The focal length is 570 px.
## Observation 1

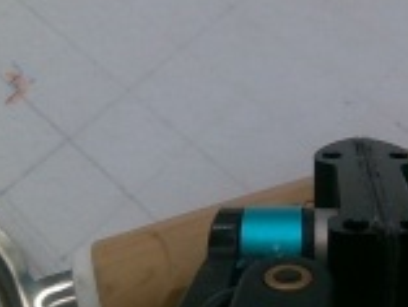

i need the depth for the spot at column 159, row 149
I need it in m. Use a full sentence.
The spot at column 159, row 149 sits 0.144m from the camera.
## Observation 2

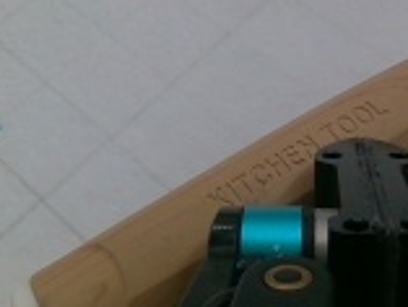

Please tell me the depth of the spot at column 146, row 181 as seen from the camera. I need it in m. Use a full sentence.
By my estimate, the spot at column 146, row 181 is 0.128m from the camera.
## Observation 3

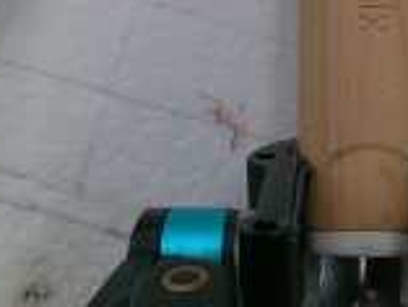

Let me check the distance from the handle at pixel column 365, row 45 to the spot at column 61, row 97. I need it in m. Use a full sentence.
As the crow flies, the handle at pixel column 365, row 45 to the spot at column 61, row 97 is 0.063m.
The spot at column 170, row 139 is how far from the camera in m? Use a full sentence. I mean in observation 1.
The estimated depth of the spot at column 170, row 139 from the camera is 0.145m.
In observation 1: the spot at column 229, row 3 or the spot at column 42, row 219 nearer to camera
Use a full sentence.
In the depth comparison of the spot at column 229, row 3 and the spot at column 42, row 219, the closer one is the spot at column 42, row 219.
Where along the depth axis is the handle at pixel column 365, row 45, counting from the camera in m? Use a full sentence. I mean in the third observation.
Relative to the camera, the handle at pixel column 365, row 45 sits at a depth of 0.079m.
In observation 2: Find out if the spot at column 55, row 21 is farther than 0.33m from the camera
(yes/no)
no
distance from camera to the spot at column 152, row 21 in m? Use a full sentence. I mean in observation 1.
The distance between the camera and the spot at column 152, row 21 comes out to 0.166m.
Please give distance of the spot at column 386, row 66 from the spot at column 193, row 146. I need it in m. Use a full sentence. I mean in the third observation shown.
As the crow flies, the spot at column 386, row 66 to the spot at column 193, row 146 is 0.045m.
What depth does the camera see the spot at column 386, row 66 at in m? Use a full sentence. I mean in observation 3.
Looking through the camera, the spot at column 386, row 66 is about 0.079m away.
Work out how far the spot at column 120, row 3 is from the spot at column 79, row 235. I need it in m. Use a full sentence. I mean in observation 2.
Going straight from the spot at column 120, row 3 to the spot at column 79, row 235 covers 0.063m.
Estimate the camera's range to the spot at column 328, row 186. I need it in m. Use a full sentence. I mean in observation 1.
In camera coordinates, the spot at column 328, row 186 has a depth of 0.091m.
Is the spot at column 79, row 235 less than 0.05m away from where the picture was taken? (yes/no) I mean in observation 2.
no
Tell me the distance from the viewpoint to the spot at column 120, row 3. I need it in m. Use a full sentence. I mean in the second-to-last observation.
The spot at column 120, row 3 is at a depth of 0.153m.
